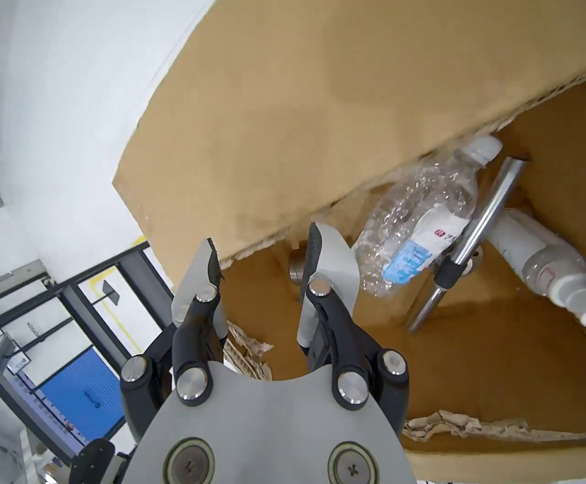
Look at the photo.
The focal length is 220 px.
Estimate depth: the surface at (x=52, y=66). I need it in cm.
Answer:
around 138 centimeters
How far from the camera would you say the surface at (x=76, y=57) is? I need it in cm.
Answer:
around 125 centimeters
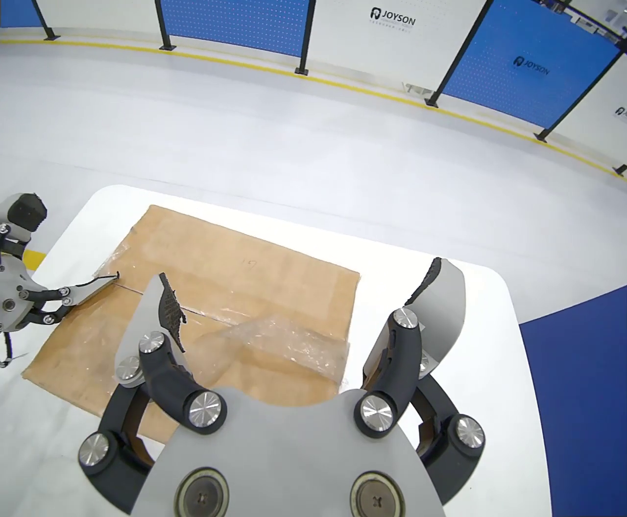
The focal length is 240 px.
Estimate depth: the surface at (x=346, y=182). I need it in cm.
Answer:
around 159 centimeters
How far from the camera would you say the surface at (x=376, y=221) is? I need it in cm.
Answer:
around 146 centimeters
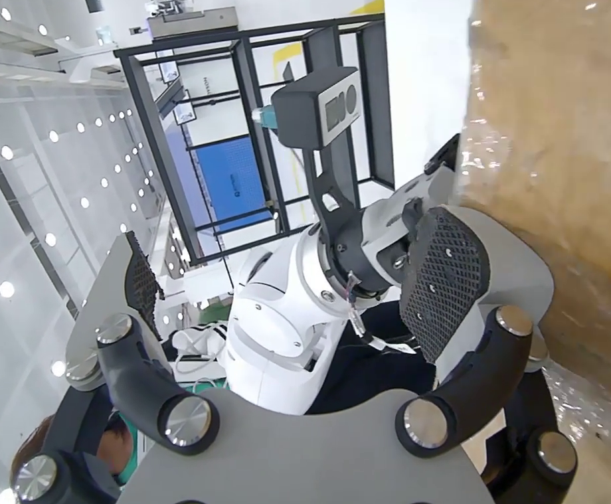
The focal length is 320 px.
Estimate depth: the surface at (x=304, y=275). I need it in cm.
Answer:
around 23 centimeters
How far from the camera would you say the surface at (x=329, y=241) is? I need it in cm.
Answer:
around 21 centimeters
